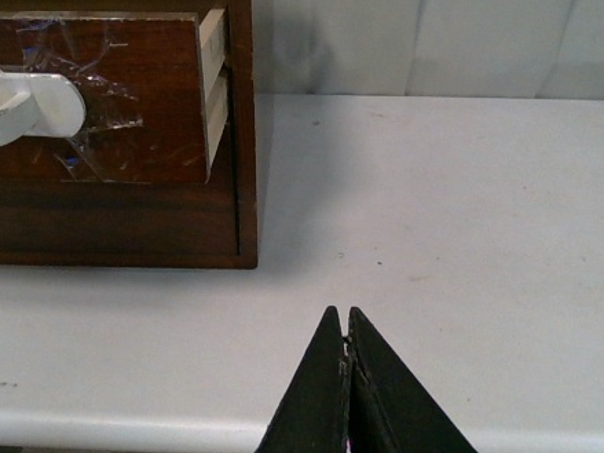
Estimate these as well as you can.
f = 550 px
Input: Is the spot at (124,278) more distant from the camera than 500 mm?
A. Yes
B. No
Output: B
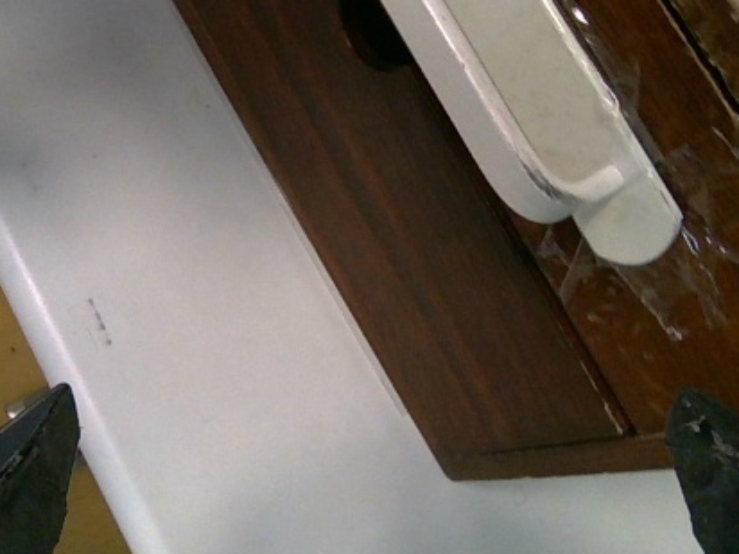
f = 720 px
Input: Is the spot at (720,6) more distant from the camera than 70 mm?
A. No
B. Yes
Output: B
